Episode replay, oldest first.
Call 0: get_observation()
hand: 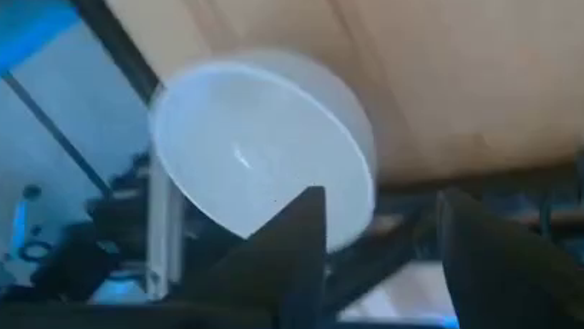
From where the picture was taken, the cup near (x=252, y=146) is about 34 cm away.
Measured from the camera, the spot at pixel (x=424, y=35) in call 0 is 27 cm away.
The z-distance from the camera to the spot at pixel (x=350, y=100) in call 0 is 27 cm.
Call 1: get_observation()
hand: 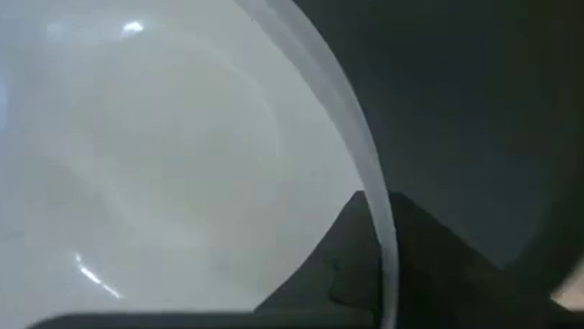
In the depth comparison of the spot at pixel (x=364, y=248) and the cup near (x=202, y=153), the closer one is the spot at pixel (x=364, y=248).
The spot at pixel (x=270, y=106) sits 13 cm from the camera.
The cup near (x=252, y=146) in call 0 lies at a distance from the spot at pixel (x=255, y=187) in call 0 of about 3 cm.
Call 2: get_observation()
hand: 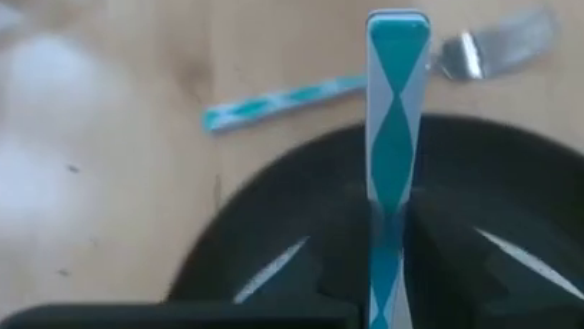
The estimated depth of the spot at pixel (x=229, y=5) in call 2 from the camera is 34 cm.
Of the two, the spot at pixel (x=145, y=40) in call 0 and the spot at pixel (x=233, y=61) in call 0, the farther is the spot at pixel (x=145, y=40) in call 0.
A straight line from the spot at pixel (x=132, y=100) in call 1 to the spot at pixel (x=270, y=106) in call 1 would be 4 cm long.
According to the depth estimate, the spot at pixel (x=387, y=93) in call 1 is 18 cm from the camera.
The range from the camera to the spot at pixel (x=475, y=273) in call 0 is 8 cm.
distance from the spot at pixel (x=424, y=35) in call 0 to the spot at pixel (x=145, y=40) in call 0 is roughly 21 cm
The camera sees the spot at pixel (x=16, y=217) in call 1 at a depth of 15 cm.
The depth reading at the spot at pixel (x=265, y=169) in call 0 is 35 cm.
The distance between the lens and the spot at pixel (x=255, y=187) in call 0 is 36 cm.
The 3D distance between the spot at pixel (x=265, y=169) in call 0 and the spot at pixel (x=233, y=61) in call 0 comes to 12 cm.
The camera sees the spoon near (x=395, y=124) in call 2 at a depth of 9 cm.
